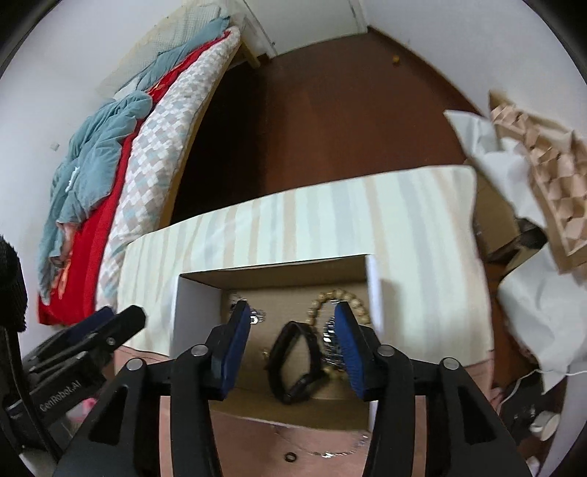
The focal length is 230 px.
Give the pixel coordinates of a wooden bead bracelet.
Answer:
(352, 301)

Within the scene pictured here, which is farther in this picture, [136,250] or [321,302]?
[136,250]

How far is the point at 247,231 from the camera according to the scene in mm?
277

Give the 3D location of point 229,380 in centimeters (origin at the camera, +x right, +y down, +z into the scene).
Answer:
(-2.1, 4.4, 6.5)

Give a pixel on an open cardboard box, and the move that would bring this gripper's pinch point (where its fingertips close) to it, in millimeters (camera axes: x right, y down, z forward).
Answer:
[198,316], offset (-99, 34, 86)

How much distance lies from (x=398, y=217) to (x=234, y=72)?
2.208 m

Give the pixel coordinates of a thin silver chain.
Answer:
(327,454)

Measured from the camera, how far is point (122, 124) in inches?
19.82

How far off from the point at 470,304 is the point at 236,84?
2.029 m

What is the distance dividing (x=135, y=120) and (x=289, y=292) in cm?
79.4

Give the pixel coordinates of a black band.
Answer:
(294, 366)

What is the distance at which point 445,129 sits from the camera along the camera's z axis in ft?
2.242

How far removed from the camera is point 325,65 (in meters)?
1.135

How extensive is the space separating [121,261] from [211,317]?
31.1cm

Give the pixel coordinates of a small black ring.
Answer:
[290, 456]

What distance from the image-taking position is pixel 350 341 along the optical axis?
0.267ft

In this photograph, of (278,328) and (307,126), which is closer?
(278,328)

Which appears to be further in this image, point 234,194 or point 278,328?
point 234,194

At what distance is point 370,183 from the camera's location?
0.774 ft

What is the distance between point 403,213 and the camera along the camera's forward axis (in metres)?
0.211

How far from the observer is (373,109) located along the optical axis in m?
0.851

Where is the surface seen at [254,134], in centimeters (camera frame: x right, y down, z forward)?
(-19.9, -60.0, 107.0)
